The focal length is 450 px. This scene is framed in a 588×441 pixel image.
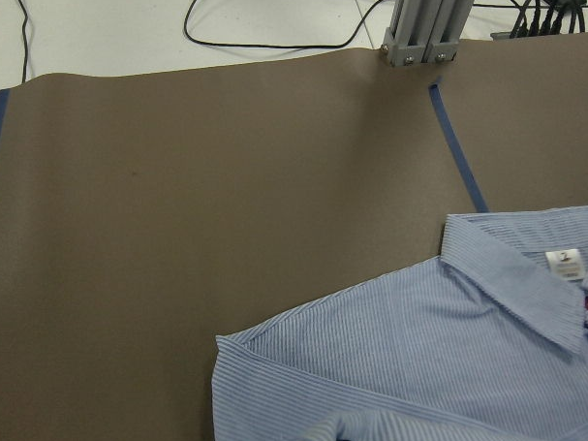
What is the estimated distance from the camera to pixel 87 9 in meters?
0.639

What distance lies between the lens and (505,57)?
1.479 feet

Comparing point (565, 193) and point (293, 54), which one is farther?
point (293, 54)

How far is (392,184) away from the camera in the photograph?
14.67 inches

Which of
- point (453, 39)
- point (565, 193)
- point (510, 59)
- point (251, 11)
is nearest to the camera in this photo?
point (565, 193)

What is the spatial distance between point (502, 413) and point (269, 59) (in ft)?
1.600

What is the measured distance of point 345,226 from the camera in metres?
0.352

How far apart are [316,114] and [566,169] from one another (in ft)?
0.723

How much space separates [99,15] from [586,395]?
70.2 cm

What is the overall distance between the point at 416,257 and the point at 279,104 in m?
0.187

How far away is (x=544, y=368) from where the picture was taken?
0.984 feet

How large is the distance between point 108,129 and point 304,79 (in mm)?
184

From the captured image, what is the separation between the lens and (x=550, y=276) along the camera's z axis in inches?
13.12

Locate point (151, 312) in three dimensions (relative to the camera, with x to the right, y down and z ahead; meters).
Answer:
(-0.100, 0.064, 0.315)

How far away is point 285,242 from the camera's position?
34.4 cm

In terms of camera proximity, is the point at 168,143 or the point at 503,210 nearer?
the point at 503,210

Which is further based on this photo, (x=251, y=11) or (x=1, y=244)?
(x=251, y=11)

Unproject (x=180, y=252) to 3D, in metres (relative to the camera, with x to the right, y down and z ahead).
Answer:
(-0.085, 0.024, 0.339)

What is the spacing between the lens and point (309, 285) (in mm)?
328

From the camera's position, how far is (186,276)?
1.081ft

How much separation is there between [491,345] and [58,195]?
34.6 cm

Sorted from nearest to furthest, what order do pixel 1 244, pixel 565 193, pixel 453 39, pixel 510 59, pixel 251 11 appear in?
pixel 1 244, pixel 565 193, pixel 453 39, pixel 510 59, pixel 251 11

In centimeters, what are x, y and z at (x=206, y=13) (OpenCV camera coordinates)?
(-12.3, -29.3, 64.0)
